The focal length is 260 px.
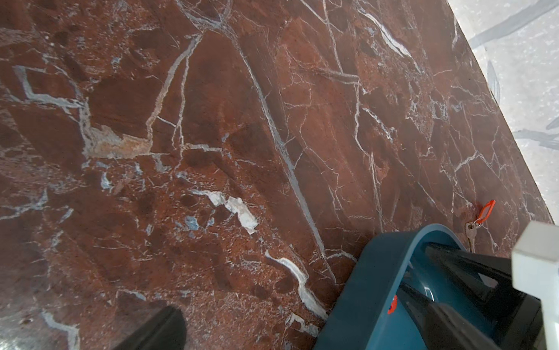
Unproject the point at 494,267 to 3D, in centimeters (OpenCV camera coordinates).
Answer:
(17.3, 7.0, 19.1)

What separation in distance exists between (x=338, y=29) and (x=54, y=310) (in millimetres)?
312

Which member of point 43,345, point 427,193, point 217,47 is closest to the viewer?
point 43,345

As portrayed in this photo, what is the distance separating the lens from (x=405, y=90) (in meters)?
0.319

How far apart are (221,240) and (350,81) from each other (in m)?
0.201

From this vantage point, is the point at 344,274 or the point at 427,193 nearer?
the point at 344,274

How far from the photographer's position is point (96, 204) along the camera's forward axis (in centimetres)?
16.6

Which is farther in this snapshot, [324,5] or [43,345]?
[324,5]

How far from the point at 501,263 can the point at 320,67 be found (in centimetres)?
22.7

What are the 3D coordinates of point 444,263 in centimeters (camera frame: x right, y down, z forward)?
(15.2, 7.6, 22.2)

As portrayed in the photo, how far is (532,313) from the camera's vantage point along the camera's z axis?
0.162m

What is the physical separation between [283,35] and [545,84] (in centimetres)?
49.4

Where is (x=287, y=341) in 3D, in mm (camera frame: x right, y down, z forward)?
(8, 126, 209)

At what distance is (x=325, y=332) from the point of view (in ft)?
0.678

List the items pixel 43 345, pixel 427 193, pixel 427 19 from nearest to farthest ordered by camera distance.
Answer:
pixel 43 345
pixel 427 193
pixel 427 19

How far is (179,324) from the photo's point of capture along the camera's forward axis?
0.325 ft

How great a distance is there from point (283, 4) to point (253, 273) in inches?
9.01

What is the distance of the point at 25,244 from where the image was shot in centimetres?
15.1

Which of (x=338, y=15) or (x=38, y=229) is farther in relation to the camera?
(x=338, y=15)

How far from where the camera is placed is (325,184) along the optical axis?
244 mm

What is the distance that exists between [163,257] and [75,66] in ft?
0.403

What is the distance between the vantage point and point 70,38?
0.170 metres

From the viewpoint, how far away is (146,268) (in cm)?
17.3
